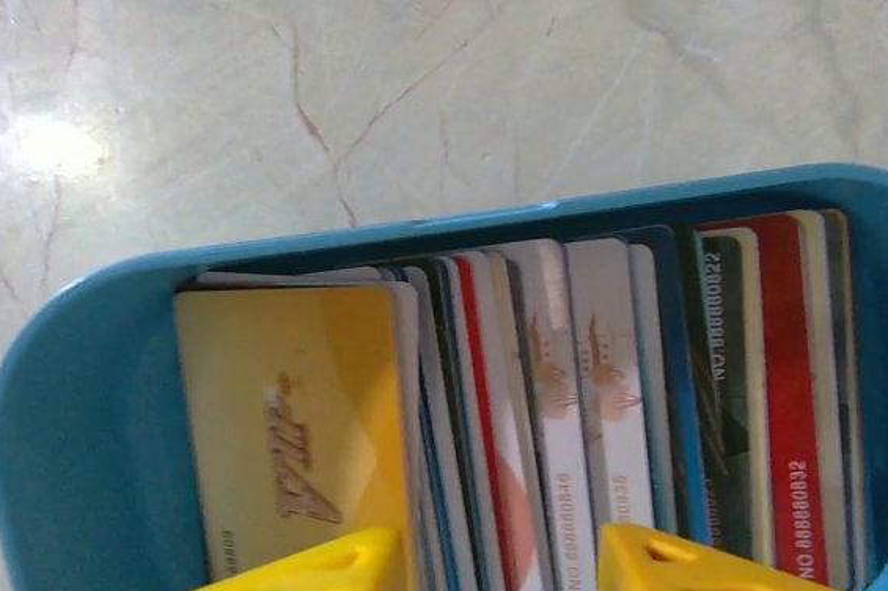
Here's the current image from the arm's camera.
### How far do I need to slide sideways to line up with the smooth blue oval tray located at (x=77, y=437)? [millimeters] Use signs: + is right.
-88

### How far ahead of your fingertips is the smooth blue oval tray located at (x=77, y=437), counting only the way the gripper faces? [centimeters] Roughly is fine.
4

